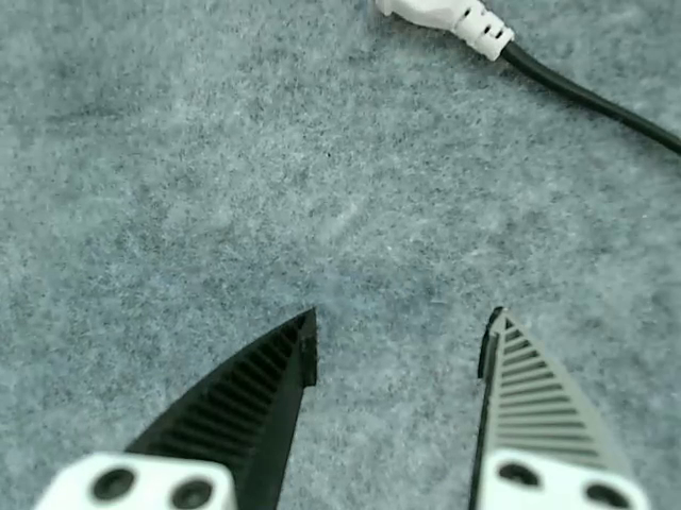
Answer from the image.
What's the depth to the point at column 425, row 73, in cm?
It's roughly 14.2 cm from the lens.
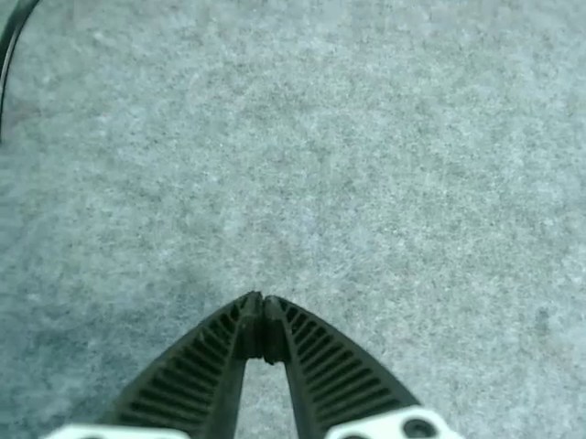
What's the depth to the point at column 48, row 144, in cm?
It's roughly 15.5 cm from the lens.
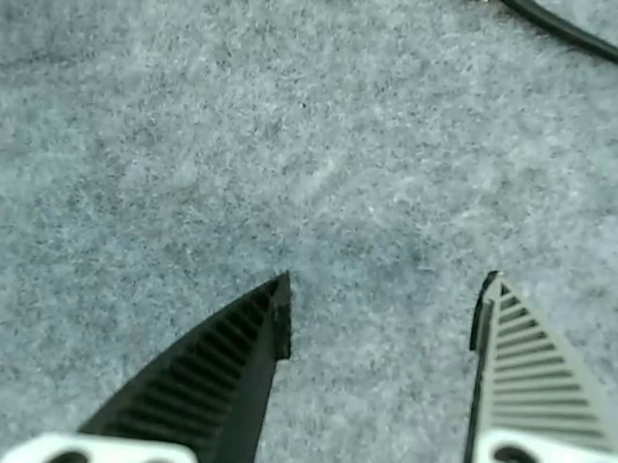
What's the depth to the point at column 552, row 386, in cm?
It's roughly 8.7 cm from the lens.
